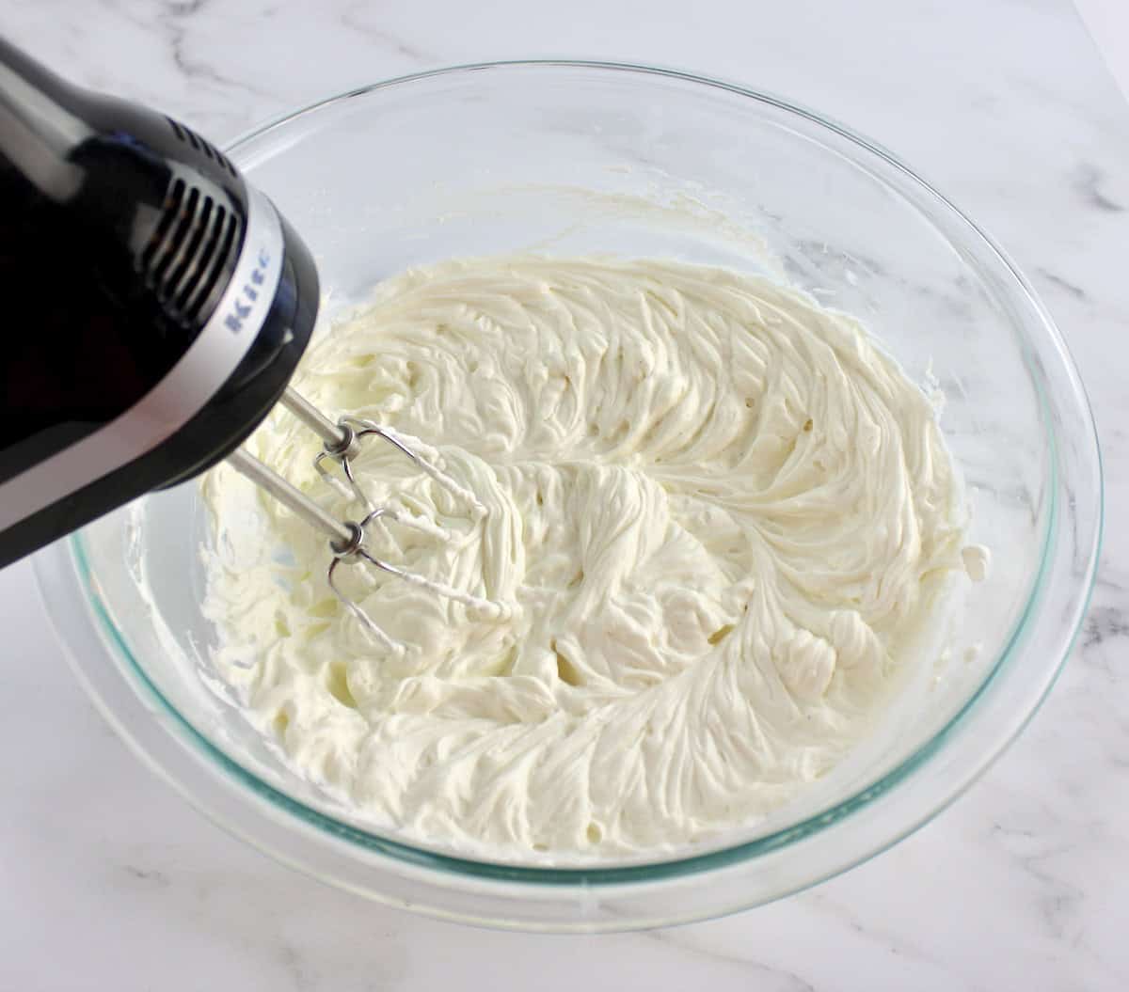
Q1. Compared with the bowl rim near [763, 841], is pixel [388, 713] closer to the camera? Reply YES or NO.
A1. NO

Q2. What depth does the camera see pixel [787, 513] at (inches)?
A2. Approximately 18.7 inches.

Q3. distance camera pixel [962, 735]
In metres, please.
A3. Approximately 0.405 metres.

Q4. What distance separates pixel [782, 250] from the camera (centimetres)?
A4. Approximately 52.0 centimetres.

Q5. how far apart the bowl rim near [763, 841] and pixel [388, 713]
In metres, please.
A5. roughly 0.114 metres

